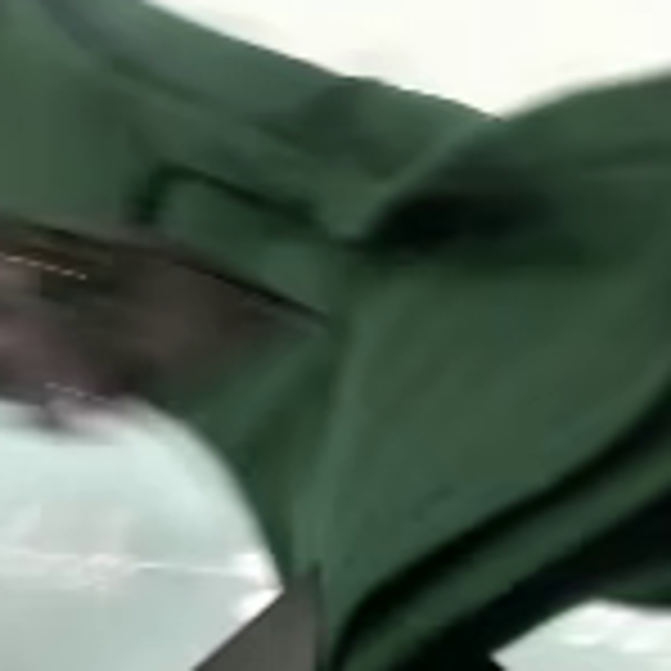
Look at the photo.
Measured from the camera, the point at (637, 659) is 0.379 m away.
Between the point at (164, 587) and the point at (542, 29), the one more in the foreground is the point at (542, 29).
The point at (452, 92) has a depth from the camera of 0.433 m.
